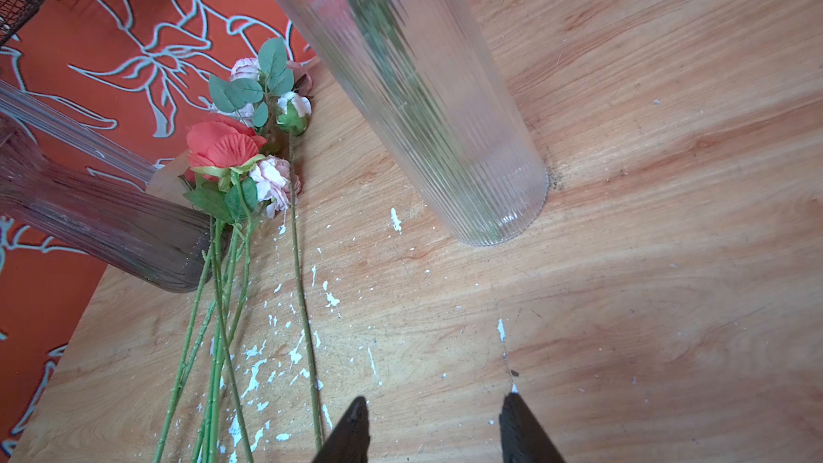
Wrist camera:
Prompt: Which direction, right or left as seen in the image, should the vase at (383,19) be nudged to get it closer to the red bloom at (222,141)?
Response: left

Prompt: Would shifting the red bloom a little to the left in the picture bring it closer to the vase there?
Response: no

